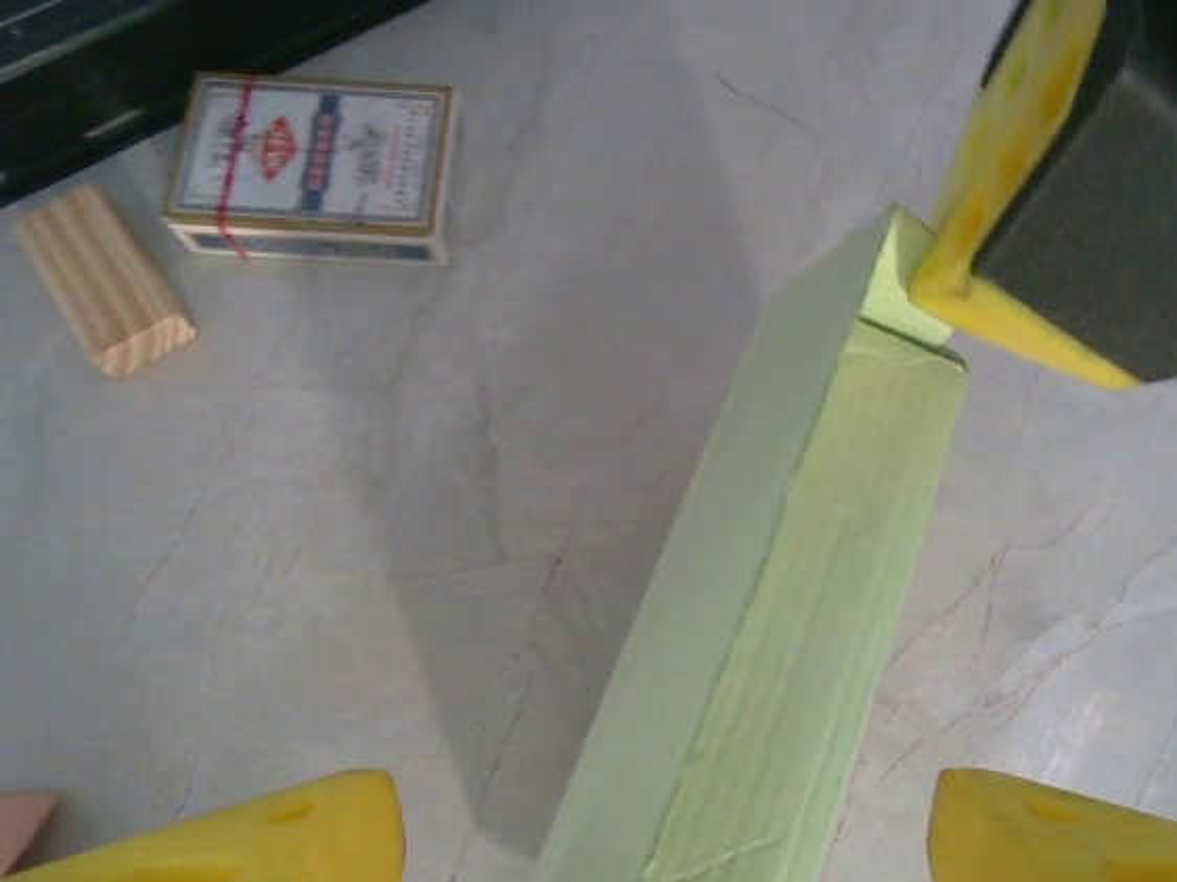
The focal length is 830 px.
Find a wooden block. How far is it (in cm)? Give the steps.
Position in the image: (105, 309)
Endpoints: (55, 201), (154, 361)
Size in the image = √((154 - 55)² + (361 - 201)²) = 188 px
Actual size ≈ 6.2 cm
Depth = focal length × actual size / size in the image = 830 × 6.2 / 188 = 27.4 cm
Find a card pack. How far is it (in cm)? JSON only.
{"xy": [311, 168], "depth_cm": 26.8}
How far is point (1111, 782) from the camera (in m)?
0.24
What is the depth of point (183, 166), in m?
0.27
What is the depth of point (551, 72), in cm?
30.5
